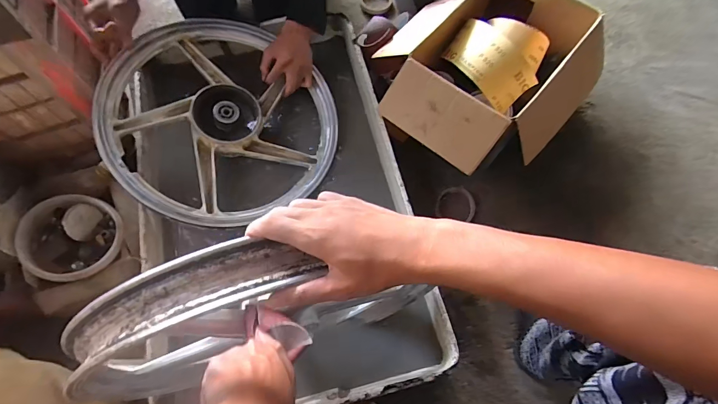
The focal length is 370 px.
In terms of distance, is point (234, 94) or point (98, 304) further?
point (234, 94)

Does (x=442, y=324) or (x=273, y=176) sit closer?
(x=442, y=324)

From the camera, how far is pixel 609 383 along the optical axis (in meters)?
0.33

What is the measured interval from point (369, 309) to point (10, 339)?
2.022 ft

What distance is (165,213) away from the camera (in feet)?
2.22

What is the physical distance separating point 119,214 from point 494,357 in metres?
0.75

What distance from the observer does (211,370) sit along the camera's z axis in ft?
1.11

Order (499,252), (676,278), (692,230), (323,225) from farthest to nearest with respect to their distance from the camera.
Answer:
(692,230) > (323,225) > (499,252) > (676,278)

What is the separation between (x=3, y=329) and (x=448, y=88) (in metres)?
0.88

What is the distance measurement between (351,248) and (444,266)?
69 mm

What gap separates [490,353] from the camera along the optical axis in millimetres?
683

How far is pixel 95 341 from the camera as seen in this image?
1.114 feet

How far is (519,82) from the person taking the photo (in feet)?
2.41

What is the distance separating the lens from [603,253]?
232 mm

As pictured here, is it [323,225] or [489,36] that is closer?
[323,225]

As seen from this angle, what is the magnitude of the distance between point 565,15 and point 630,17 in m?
0.32

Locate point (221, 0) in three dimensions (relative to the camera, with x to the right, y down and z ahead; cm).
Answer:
(-35.2, -51.6, 97.3)

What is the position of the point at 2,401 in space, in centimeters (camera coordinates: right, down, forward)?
(-48.1, 27.0, 50.6)

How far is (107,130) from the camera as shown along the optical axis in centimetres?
68.5

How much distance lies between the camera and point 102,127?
0.68 meters

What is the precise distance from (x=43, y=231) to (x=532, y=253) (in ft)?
2.58

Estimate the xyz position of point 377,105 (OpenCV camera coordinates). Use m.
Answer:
(0.038, -0.191, 0.747)

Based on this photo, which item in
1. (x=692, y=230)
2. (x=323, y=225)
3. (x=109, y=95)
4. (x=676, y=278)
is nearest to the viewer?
(x=676, y=278)
